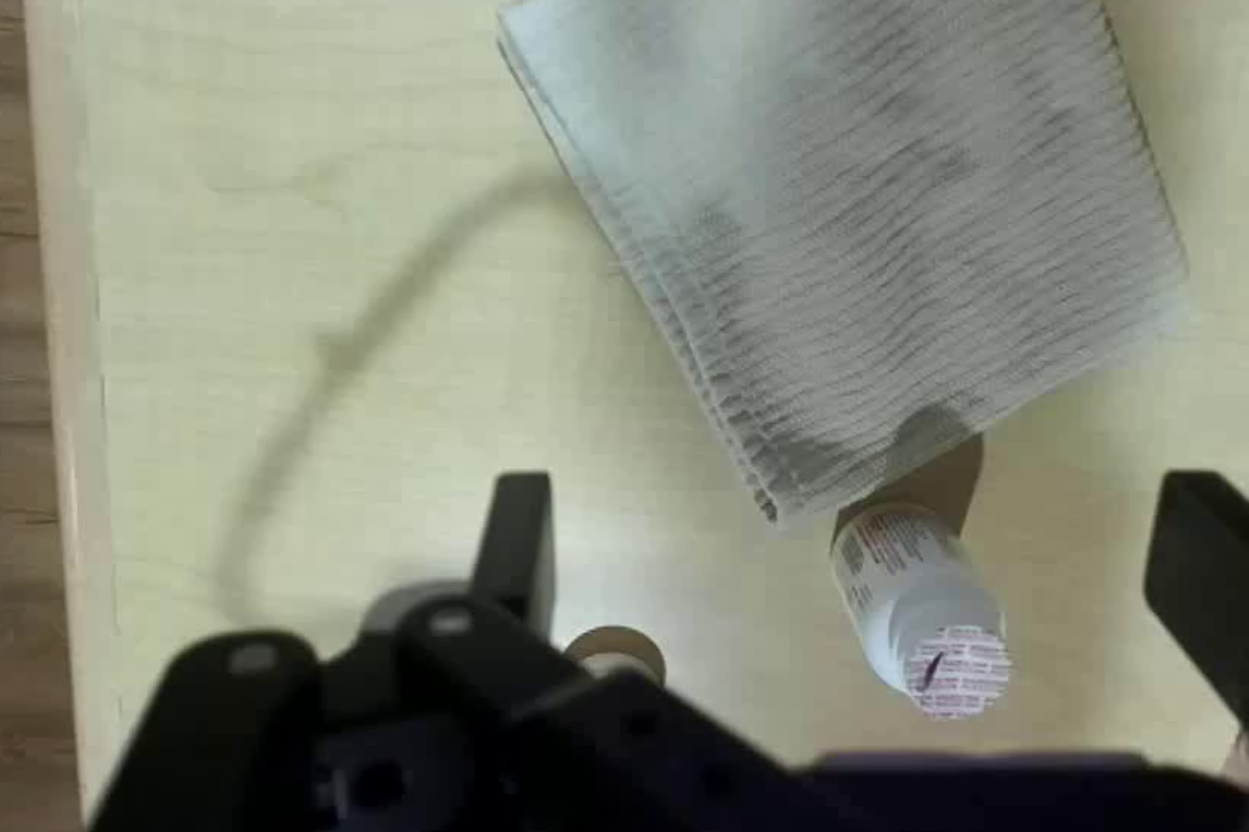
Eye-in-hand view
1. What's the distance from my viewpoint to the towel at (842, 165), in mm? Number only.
385
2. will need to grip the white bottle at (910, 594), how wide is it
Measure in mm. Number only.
49
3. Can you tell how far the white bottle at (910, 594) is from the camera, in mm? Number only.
380
